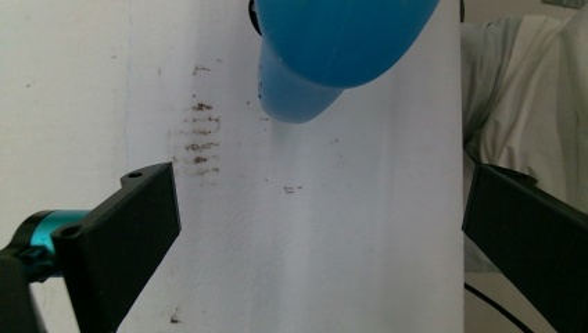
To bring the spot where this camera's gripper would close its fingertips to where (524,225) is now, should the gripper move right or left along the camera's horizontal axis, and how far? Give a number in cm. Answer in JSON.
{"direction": "right", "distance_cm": 4.9}

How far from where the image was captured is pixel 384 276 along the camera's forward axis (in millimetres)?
270

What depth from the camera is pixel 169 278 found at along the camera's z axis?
25.1 centimetres

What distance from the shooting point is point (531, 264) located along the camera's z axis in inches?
2.89

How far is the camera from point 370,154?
273 mm

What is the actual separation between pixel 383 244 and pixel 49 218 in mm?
249

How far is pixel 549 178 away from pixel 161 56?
17.54 inches

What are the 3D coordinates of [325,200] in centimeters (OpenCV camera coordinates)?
(2.7, 3.0, 26.7)

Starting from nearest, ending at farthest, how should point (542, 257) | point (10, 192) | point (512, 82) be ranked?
1. point (542, 257)
2. point (10, 192)
3. point (512, 82)

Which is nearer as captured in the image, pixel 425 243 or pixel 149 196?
pixel 149 196

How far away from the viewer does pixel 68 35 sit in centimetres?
25.1

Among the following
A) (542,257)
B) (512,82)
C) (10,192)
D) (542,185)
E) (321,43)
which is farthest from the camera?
(512,82)

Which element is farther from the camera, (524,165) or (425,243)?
(524,165)

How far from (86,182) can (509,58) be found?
50.7 centimetres

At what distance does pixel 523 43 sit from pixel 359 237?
359 millimetres

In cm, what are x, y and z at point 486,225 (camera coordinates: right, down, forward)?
(5.7, 1.8, 8.9)

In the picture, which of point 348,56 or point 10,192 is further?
point 10,192

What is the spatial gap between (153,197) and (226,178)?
0.177 m

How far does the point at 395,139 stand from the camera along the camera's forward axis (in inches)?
10.84

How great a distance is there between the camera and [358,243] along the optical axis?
269 millimetres

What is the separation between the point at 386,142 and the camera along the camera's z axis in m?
0.274

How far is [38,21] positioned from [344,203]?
0.986 ft

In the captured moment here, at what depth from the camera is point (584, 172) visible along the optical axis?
34.4cm

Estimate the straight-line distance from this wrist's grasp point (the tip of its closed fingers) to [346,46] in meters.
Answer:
0.050

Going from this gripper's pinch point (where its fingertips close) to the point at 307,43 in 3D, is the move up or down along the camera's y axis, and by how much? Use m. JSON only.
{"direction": "up", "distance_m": 0.050}

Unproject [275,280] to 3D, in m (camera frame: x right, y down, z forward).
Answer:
(-0.016, 0.099, 0.260)

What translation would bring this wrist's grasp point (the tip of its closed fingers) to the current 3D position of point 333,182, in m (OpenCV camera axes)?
(0.025, 0.007, 0.155)
